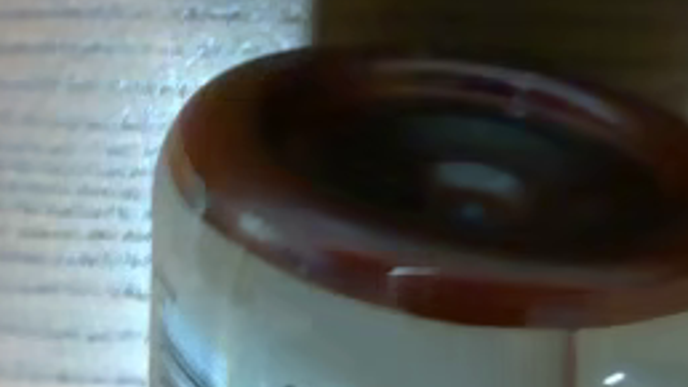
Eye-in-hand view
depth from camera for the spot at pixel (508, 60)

I'd estimate 0.118 meters.

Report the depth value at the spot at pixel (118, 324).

Roughly 0.151 meters from the viewpoint.

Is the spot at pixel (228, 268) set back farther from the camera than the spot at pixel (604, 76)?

no

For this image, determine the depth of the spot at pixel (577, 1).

0.117 meters, roughly.

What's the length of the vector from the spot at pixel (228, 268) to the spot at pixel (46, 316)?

Close to 0.090 meters.

